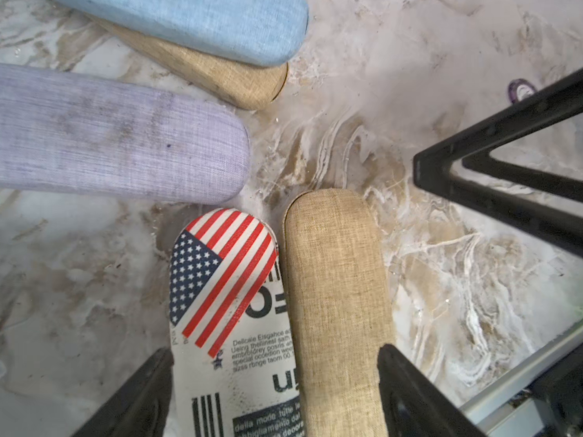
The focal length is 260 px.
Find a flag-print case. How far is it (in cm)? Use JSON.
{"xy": [232, 346], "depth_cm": 13.2}
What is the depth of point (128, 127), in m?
0.137
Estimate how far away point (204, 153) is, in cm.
14.6
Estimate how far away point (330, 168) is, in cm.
20.3
